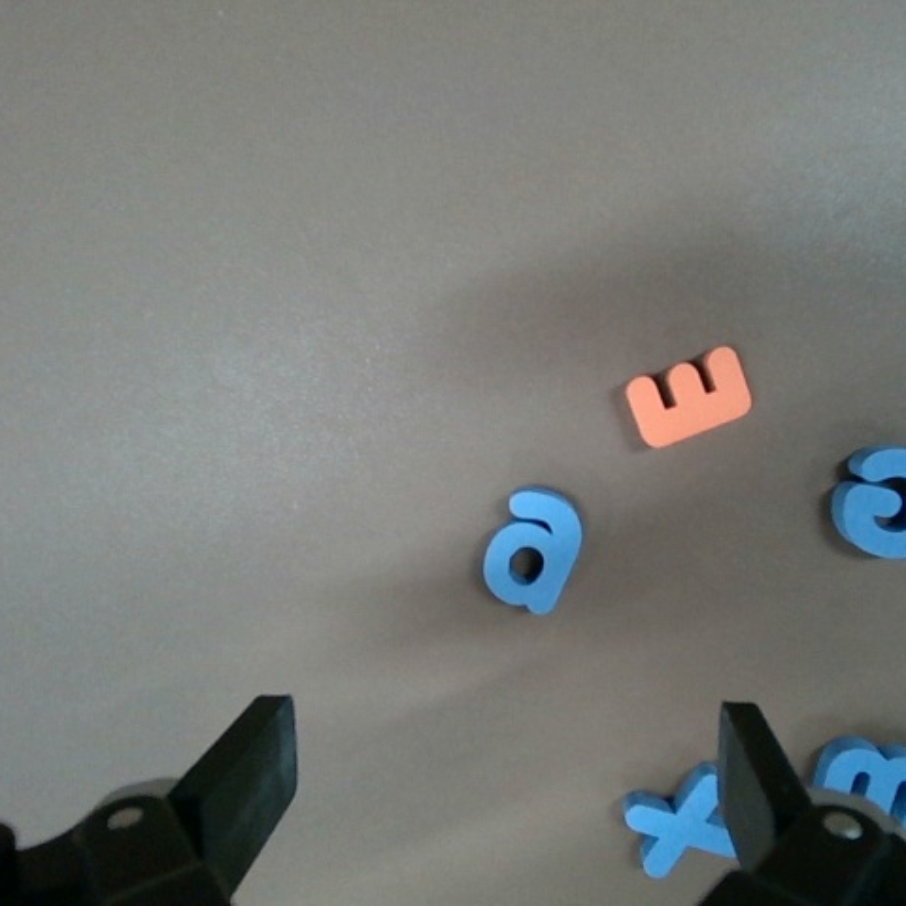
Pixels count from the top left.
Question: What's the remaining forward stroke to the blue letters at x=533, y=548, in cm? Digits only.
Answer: 5.3

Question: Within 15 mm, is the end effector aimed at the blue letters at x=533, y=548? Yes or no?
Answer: No.

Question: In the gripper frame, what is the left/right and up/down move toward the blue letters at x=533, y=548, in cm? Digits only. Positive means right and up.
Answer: 0.4, 3.2

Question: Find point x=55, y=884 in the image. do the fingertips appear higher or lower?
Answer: Higher.

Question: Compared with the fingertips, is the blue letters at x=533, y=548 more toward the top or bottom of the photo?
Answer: Top.

